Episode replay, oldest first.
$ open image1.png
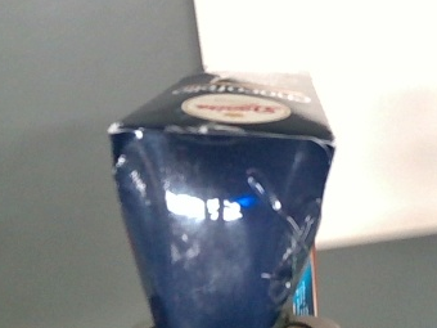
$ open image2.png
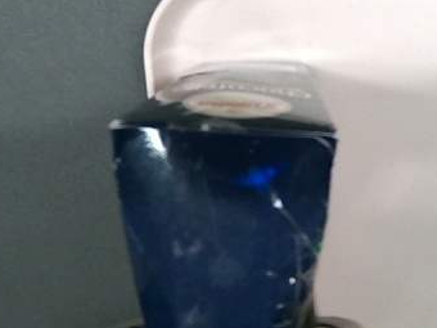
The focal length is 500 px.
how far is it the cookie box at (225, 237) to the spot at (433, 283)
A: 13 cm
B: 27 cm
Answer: A
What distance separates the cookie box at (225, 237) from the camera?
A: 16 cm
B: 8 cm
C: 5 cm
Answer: B
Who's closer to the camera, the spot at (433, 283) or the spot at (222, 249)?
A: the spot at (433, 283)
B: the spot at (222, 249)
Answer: B
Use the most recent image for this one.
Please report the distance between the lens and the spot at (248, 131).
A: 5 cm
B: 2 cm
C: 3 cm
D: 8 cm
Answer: D
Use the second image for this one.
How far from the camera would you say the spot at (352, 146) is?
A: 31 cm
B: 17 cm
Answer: B
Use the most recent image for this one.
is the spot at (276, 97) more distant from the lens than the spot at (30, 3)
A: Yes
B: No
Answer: B
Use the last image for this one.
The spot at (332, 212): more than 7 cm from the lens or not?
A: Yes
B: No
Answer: A
